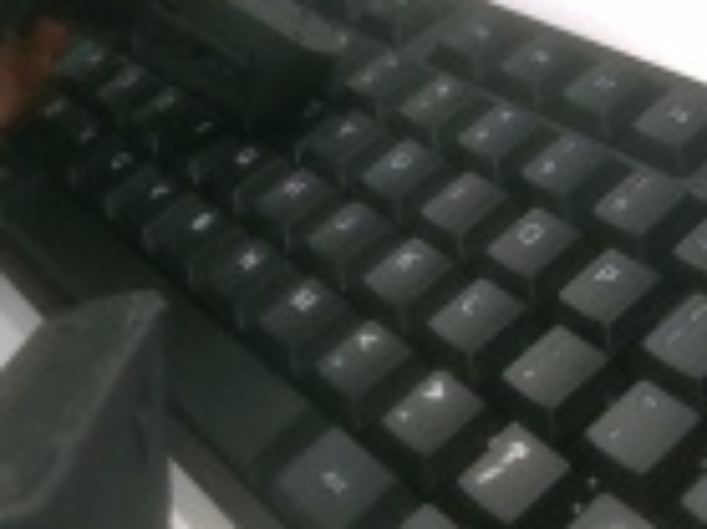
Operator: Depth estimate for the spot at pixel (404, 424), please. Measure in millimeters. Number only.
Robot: 184
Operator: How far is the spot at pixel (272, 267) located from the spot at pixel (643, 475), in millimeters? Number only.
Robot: 89
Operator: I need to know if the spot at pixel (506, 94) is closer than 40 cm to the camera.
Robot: yes
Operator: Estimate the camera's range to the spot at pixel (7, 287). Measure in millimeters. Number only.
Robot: 275
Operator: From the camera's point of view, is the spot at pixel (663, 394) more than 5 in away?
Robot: yes
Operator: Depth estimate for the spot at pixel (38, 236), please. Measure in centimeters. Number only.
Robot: 25.7
